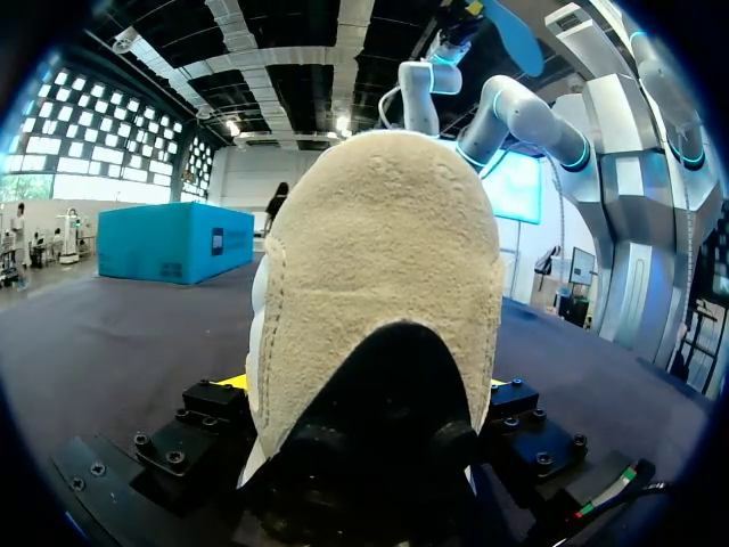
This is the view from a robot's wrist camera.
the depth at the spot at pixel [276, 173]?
approximately 585.7 centimeters

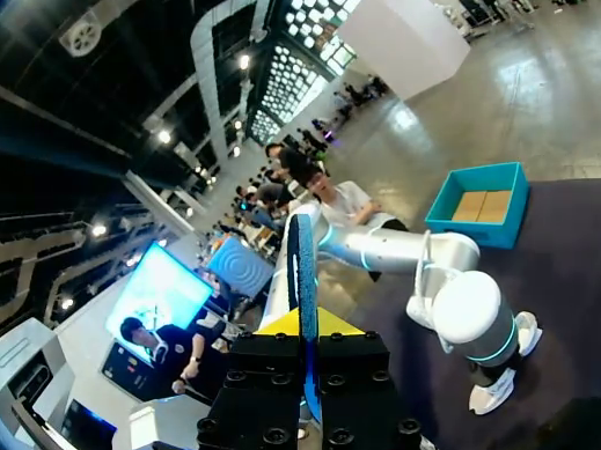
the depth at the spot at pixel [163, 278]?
approximately 178.1 centimeters

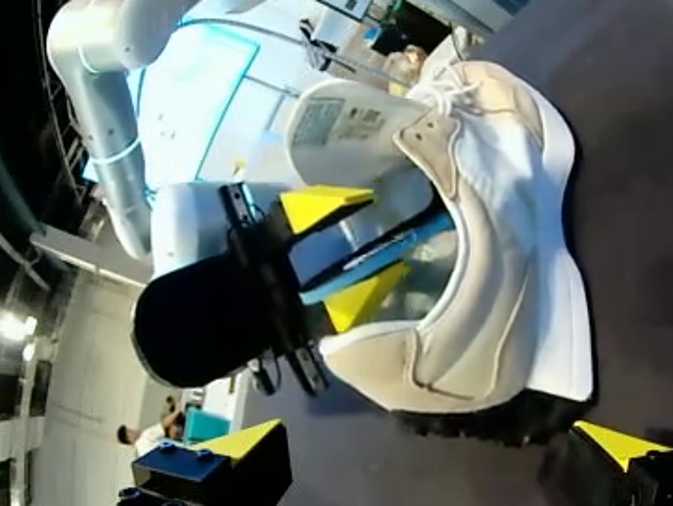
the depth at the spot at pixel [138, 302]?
approximately 20.3 centimeters

